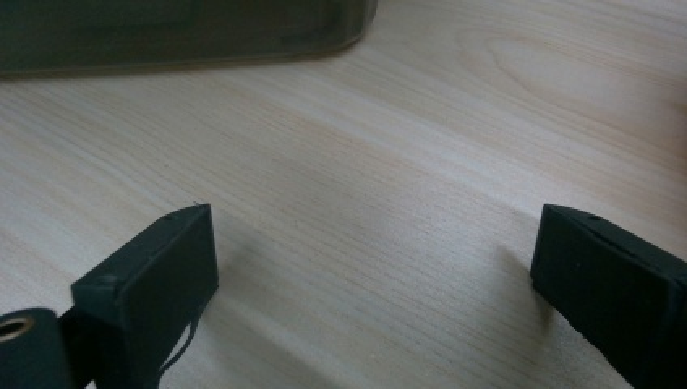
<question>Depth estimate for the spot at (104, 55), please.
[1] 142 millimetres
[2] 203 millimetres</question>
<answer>1</answer>
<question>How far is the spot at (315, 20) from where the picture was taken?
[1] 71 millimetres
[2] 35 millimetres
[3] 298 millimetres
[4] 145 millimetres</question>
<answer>4</answer>
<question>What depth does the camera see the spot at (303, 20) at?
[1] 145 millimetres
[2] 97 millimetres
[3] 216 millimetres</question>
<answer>1</answer>
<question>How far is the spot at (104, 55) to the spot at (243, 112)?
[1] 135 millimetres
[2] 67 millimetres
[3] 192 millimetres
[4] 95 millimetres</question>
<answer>2</answer>
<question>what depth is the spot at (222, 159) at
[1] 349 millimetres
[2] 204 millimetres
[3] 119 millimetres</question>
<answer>3</answer>
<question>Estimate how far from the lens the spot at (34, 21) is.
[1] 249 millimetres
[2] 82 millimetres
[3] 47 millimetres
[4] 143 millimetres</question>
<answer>4</answer>
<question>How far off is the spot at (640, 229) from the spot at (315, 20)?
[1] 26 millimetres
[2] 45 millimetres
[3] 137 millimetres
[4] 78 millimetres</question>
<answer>3</answer>
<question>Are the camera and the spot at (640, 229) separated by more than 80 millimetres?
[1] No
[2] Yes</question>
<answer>2</answer>
